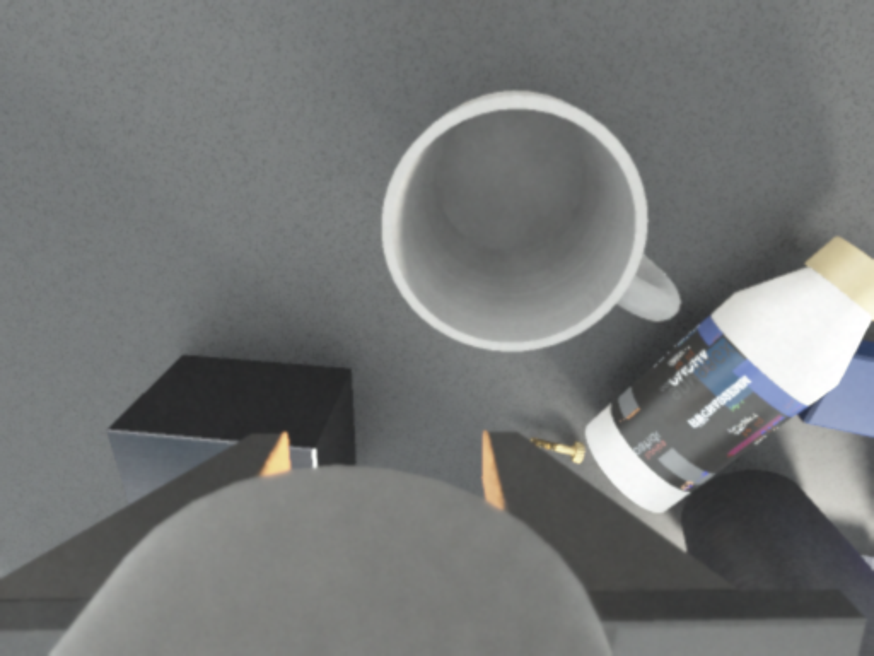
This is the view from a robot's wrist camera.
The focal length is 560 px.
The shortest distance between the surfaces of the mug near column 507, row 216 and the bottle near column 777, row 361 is 32 mm.
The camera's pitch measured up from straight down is 28 deg.
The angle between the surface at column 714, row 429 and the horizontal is 12 deg.
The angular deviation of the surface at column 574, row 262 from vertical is 5 deg.
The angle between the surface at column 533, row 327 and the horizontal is 89 deg.
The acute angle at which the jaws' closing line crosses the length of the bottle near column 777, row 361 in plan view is 54 deg.
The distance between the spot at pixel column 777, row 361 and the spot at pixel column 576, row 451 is 100 mm.
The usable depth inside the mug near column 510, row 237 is 67 mm.
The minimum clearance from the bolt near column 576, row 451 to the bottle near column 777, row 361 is 13 mm.
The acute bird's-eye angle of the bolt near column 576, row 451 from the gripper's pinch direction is 12 deg.
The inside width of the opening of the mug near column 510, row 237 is 65 mm.
